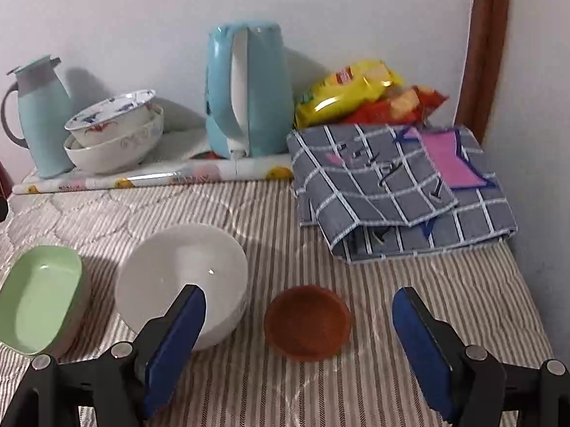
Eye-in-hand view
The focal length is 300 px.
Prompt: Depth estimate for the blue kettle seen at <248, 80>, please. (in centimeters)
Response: 37.5

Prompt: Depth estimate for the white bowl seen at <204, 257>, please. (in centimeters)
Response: 27.9

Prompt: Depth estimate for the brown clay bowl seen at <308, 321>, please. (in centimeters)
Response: 25.3

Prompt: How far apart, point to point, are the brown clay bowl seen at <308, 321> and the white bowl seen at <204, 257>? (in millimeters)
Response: 115

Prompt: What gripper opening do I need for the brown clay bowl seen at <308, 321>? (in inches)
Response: 2.8

